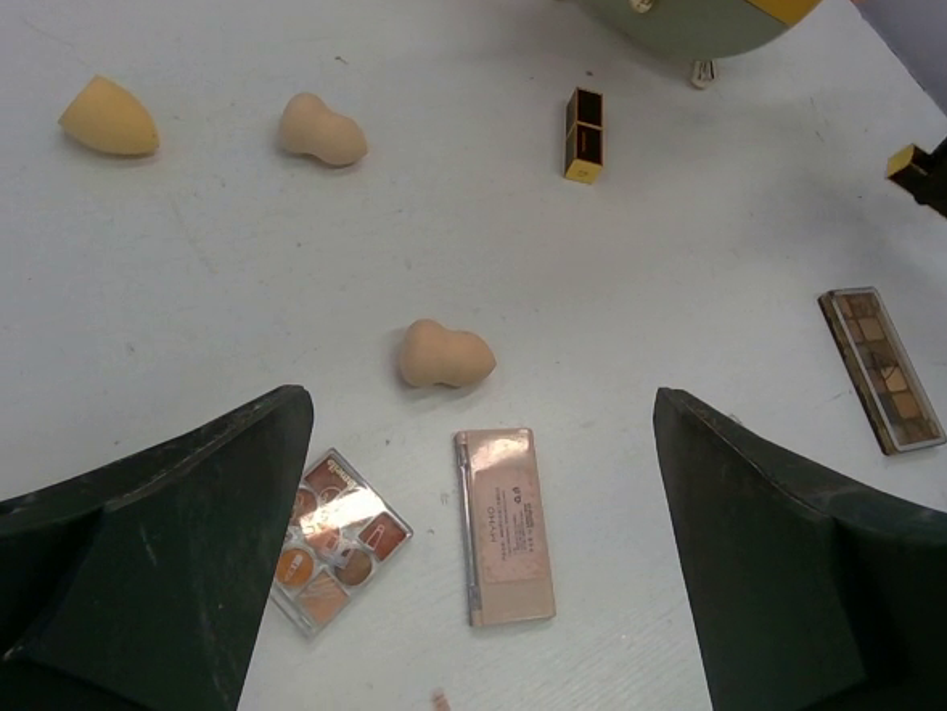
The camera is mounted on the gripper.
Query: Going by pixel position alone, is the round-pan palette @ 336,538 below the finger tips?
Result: yes
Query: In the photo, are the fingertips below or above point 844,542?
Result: above
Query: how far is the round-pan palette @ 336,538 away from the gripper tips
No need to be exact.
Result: 22 cm
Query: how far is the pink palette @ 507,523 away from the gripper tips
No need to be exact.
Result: 22 cm
